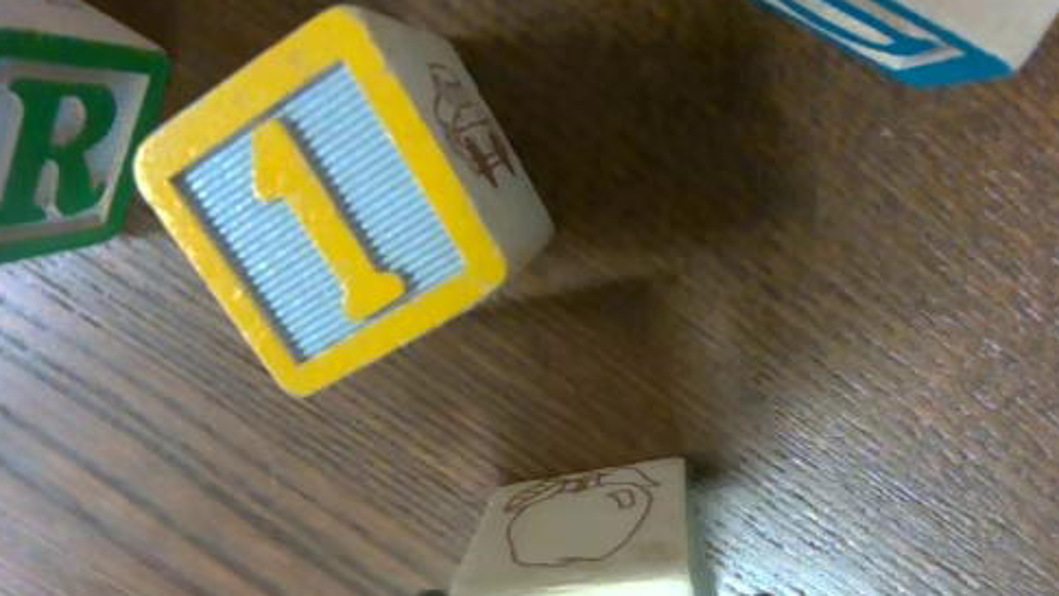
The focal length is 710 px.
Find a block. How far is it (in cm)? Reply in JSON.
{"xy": [335, 184], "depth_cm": 7.0}
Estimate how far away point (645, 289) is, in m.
0.102
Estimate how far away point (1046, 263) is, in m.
0.096
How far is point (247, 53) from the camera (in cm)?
9.7
